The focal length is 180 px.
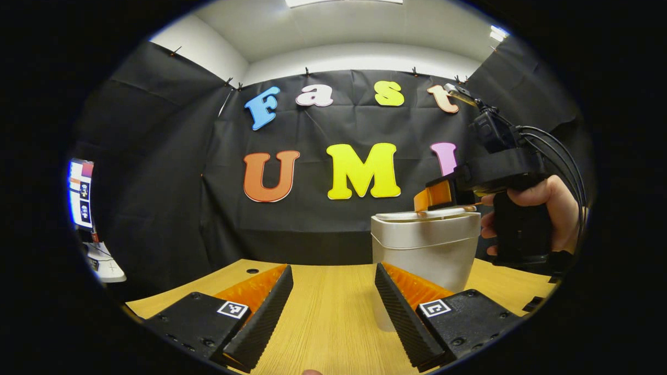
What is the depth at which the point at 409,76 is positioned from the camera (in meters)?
0.898

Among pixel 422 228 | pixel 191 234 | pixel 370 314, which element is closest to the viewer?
pixel 422 228

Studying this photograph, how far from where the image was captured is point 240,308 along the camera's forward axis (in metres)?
0.058

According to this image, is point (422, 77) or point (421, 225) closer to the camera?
point (421, 225)

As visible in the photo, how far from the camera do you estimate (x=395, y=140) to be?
0.825 metres

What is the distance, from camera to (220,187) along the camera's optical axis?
2.484ft

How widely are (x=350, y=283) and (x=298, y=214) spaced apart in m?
0.415

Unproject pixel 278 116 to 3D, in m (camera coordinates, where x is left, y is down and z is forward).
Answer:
(0.315, -0.466, 0.899)

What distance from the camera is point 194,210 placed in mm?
667

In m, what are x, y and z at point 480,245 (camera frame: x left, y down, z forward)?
(-0.800, 0.349, 0.643)

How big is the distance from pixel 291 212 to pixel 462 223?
2.259 ft

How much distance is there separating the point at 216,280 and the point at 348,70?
143.6cm

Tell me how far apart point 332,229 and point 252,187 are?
0.453m

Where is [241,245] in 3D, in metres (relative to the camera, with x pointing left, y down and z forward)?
(0.463, 0.326, 0.744)

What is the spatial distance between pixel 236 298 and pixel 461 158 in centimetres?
103.4

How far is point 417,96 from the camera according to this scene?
85.8 centimetres

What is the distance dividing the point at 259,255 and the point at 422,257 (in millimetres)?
758

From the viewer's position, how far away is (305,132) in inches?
34.33

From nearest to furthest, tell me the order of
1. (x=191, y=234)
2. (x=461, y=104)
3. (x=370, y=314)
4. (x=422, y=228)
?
(x=422, y=228) < (x=370, y=314) < (x=191, y=234) < (x=461, y=104)

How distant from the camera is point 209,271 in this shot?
64.8 centimetres

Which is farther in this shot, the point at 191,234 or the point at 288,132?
the point at 288,132

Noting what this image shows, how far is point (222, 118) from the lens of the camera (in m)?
0.857

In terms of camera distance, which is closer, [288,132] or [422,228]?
[422,228]
